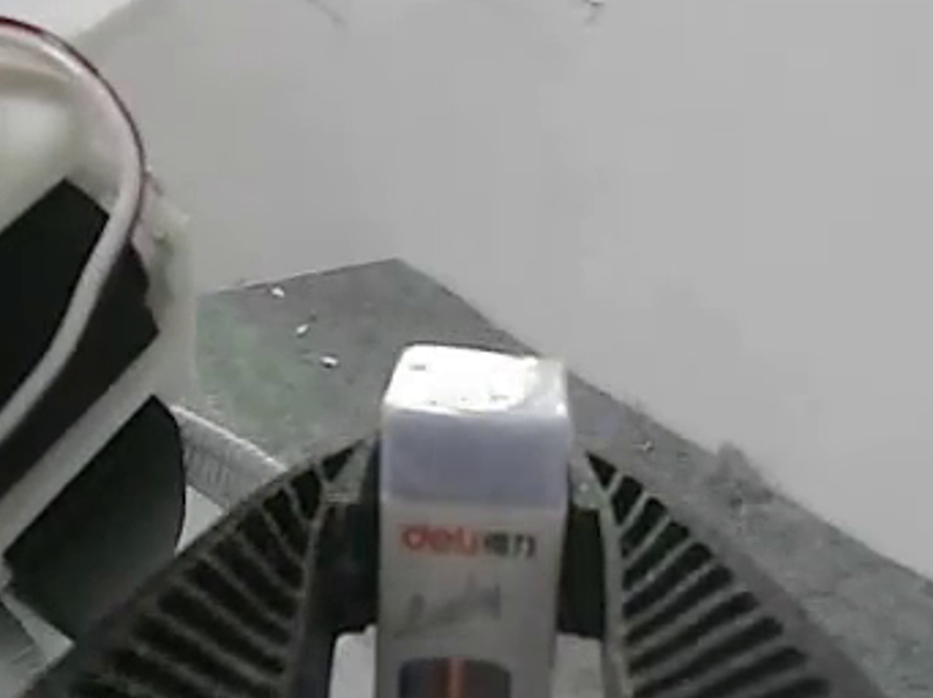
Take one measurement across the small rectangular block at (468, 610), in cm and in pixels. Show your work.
True size ≈ 1.7 cm
Edges: (378, 608), (561, 613)
Size in pixels = √((561 − 378)² + (613 − 608)²) = 183 px
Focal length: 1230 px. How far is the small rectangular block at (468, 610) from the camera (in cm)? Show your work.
Depth = focal length × true size / size in pixels = 1230 × 1.7 / 183 = 11.4 cm
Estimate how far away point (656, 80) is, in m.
0.559
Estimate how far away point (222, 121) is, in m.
0.833
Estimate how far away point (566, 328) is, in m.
0.613
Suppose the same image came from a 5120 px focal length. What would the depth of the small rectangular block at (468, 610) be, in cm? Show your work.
Depth = focal length × true size / size in pixels = 5120 × 1.7 / 183 = 47.6 cm
